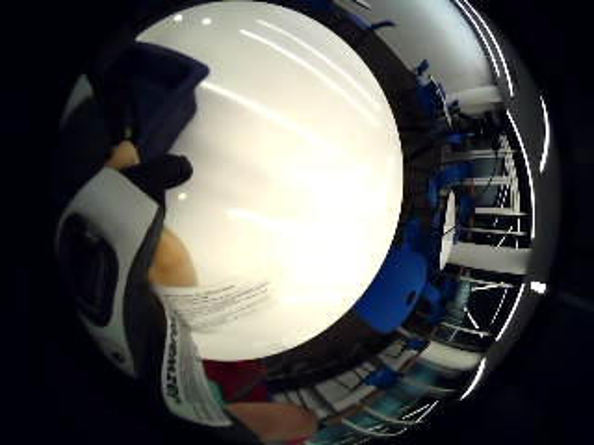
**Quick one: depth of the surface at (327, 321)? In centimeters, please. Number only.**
34.3

